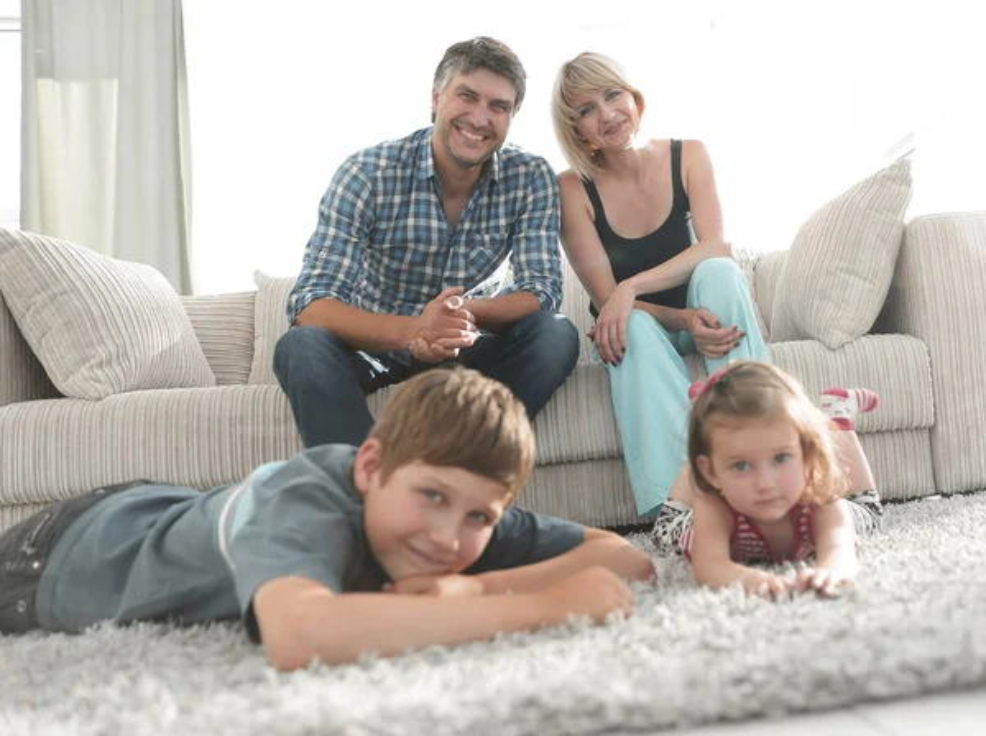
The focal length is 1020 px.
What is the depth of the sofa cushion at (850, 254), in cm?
213.7
